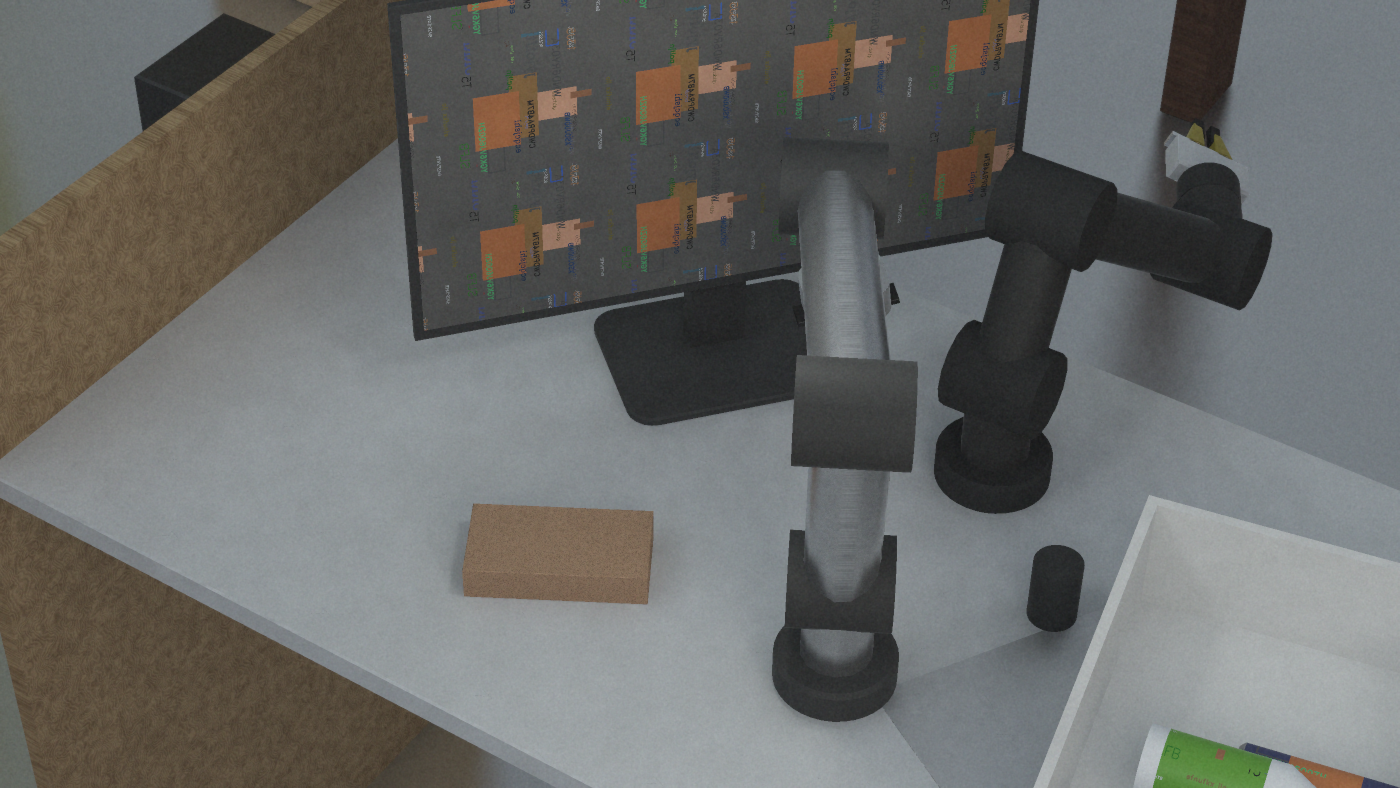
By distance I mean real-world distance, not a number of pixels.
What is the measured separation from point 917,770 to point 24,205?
8.140ft

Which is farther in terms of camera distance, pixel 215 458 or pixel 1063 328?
pixel 1063 328

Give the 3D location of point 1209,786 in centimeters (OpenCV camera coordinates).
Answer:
(40.2, 31.0, 210.8)

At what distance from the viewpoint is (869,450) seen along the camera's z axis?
1.941 m

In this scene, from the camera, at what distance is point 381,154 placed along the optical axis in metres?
2.855

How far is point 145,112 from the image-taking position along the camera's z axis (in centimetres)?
386.0

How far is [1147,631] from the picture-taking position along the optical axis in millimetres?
2342

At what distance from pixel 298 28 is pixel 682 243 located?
1.536ft

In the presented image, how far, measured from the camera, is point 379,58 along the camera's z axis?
2789 millimetres

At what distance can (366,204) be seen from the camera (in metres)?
2.790

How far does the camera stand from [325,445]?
2.515 m

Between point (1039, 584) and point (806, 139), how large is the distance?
0.435 m

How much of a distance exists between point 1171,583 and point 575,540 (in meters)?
0.526

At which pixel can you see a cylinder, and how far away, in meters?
(1055,588), 2.309 meters

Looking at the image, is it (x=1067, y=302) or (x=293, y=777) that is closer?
(x=293, y=777)

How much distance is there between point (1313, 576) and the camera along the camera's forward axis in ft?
7.468

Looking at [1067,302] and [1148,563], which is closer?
[1148,563]

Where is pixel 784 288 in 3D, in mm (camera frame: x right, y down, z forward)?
(85, -106, 2680)

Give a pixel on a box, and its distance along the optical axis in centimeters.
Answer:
(558, 554), 236.4 centimeters
